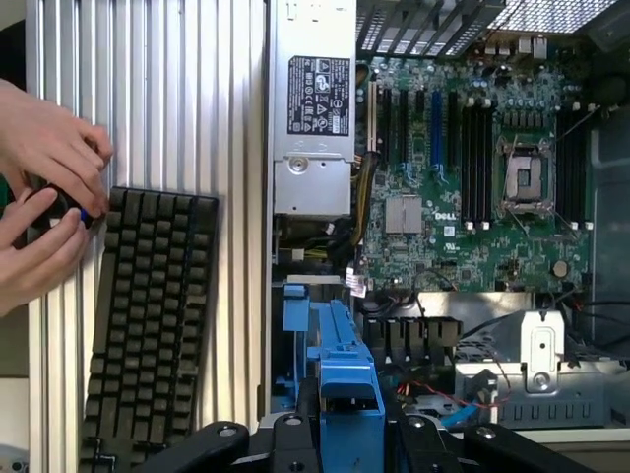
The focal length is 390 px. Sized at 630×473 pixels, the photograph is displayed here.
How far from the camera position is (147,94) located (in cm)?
47.2

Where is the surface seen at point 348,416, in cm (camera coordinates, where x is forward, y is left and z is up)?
(10.4, -0.9, -4.7)

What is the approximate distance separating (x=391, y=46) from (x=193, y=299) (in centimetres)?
37.5

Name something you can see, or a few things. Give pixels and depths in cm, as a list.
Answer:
- black keyboard [148, 326]: 44.1 cm

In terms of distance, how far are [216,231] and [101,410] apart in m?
0.245

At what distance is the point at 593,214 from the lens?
487 mm

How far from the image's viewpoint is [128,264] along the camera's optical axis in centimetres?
44.0

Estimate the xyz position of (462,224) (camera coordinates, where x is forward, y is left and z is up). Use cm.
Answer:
(47.8, -18.3, 2.1)

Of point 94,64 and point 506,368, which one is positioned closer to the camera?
point 506,368

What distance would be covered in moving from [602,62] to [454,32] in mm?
204

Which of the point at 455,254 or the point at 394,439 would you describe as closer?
the point at 394,439

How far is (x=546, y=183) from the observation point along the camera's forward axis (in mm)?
485

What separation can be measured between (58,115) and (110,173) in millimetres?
82

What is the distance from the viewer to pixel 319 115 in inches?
12.46

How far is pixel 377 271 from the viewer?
0.473 metres

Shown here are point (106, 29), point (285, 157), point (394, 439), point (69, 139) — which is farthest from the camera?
point (106, 29)

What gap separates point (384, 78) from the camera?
0.471 m

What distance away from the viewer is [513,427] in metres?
0.396
